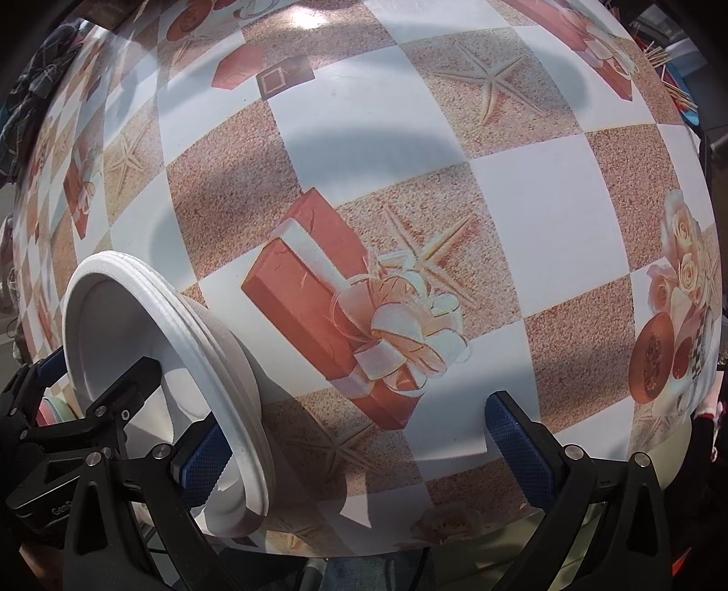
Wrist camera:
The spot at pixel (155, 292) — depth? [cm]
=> 6.1 centimetres.
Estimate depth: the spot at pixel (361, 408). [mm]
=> I'd say 114 millimetres.
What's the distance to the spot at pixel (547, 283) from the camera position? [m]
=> Estimated at 0.093 metres.
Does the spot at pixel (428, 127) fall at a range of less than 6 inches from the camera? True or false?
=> True.
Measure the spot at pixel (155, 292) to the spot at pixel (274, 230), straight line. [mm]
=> ~54 millimetres
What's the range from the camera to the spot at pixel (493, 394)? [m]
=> Maybe 0.101 metres.
